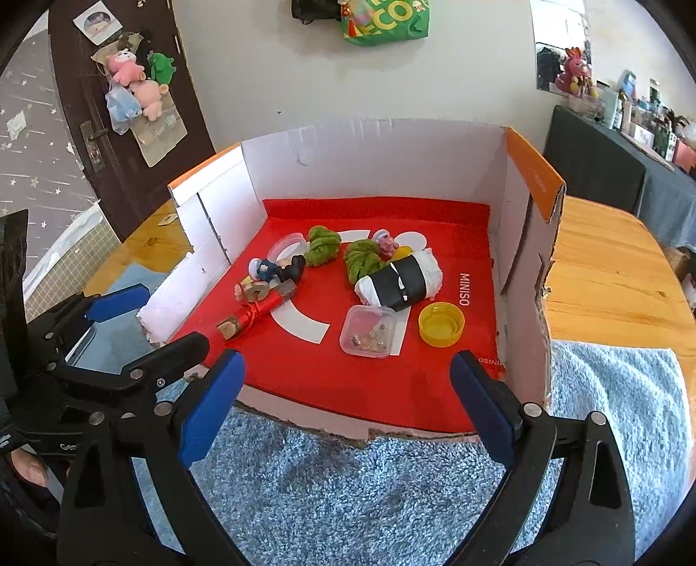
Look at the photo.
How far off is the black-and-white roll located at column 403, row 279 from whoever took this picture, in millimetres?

188 mm

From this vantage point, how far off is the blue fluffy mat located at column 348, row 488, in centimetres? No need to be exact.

11 cm

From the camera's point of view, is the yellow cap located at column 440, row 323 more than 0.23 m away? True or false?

False

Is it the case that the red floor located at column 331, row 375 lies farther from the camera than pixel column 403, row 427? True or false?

True

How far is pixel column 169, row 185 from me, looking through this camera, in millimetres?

187 mm

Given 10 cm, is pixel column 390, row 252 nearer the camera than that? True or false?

False

